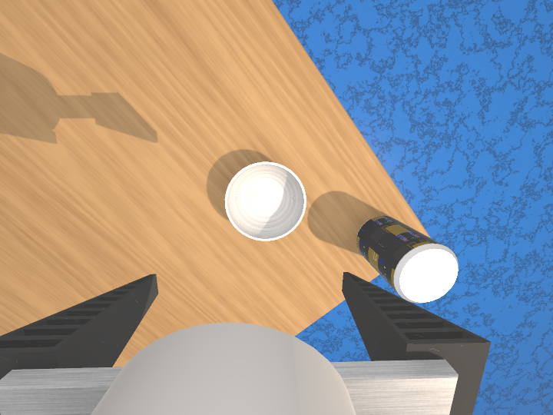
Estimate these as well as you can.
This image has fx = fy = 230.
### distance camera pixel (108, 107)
Pixel (108, 107) sits about 0.282 metres away.

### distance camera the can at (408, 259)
The can at (408, 259) sits about 0.242 metres away.

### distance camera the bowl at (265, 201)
The bowl at (265, 201) sits about 0.323 metres away.

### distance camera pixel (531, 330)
Pixel (531, 330) sits about 1.354 metres away.

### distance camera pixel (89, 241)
Pixel (89, 241) sits about 0.324 metres away.

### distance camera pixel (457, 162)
Pixel (457, 162) sits about 1.050 metres away.

